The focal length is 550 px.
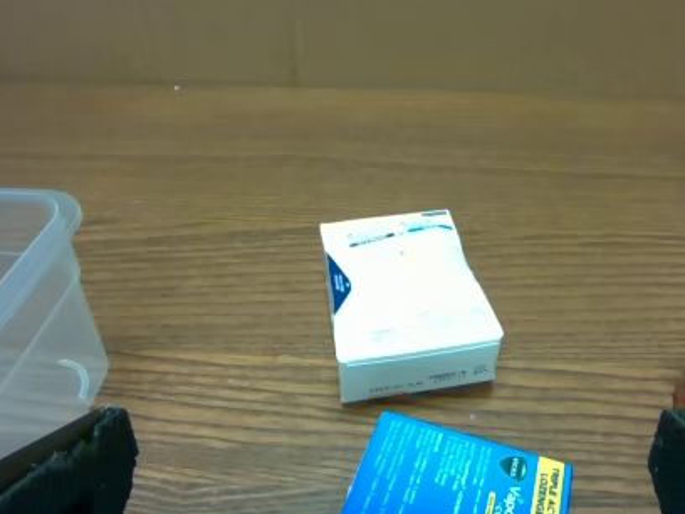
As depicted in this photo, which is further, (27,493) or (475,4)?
(475,4)

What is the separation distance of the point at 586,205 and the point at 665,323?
124mm

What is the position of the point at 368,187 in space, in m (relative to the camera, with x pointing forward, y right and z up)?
(0.429, 0.022, 0.055)

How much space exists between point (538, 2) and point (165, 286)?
433 mm

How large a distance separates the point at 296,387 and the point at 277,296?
0.226ft

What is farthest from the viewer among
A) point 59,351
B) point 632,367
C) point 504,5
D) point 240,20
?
point 240,20

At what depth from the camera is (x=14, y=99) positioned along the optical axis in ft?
1.877

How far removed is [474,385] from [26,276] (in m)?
0.207

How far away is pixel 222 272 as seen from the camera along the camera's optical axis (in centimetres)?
35.4

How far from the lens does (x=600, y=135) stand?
49.0cm

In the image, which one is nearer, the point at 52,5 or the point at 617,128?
the point at 617,128

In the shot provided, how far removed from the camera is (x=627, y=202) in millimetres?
405

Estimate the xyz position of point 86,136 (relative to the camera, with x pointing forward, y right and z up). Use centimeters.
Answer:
(50.6, -23.0, 10.9)

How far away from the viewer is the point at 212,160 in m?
0.467

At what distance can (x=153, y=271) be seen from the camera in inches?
14.07

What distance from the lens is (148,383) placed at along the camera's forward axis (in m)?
0.289

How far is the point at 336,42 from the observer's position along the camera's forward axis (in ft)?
1.816

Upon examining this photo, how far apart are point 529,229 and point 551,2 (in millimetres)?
270

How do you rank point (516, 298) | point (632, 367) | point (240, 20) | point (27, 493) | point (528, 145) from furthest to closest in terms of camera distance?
point (240, 20)
point (528, 145)
point (516, 298)
point (632, 367)
point (27, 493)

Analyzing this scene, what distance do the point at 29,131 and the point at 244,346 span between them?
352mm

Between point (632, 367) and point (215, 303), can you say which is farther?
point (215, 303)

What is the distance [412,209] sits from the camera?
1.327ft

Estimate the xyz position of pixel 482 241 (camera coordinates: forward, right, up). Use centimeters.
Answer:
(37.3, 9.8, 1.1)
